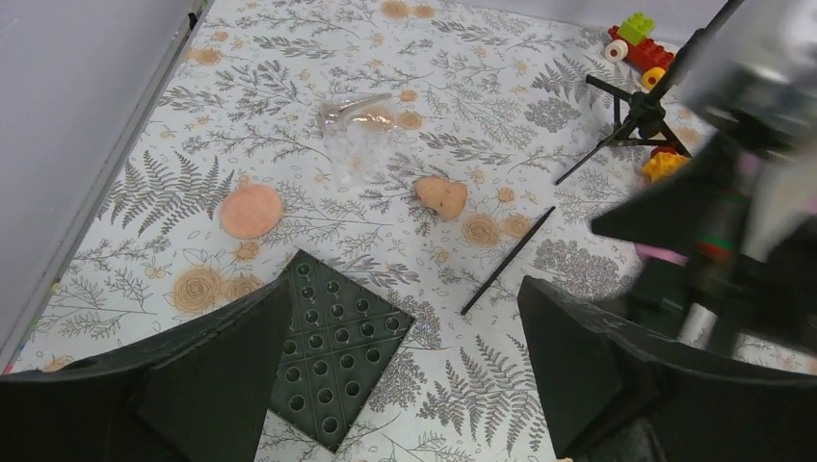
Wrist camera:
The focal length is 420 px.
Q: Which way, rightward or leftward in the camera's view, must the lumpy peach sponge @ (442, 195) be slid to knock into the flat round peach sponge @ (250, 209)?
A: leftward
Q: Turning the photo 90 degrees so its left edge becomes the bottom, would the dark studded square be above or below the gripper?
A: below
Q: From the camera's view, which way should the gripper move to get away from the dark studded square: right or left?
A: right
